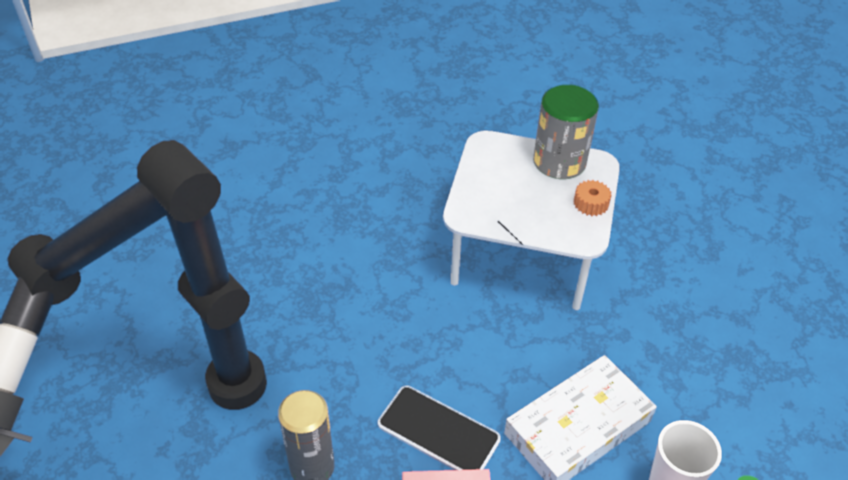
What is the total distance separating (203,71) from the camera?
1.550m

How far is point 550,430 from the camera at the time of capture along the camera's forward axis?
3.435ft

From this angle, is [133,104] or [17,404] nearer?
[17,404]

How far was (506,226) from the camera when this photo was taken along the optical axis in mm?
1138

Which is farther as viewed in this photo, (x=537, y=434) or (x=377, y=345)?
(x=377, y=345)

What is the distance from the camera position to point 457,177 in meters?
1.197

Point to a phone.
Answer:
[438, 430]

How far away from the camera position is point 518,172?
1.205 meters

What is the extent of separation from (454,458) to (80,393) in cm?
47.8

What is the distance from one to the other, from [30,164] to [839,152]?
1295mm

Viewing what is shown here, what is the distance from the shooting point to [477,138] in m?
1.250

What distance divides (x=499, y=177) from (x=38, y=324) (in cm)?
60.0

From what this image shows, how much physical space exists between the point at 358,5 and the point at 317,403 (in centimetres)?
96.8

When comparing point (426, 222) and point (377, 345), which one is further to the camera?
point (426, 222)

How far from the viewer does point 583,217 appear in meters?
1.150

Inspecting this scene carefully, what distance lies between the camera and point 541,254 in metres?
1.279

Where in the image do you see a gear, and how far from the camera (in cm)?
[592,198], 114.2 cm

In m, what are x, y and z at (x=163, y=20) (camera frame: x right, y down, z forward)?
(-0.479, -0.404, 1.622)

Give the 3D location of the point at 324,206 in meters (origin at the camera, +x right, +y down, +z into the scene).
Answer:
(-0.151, -0.051, 1.336)
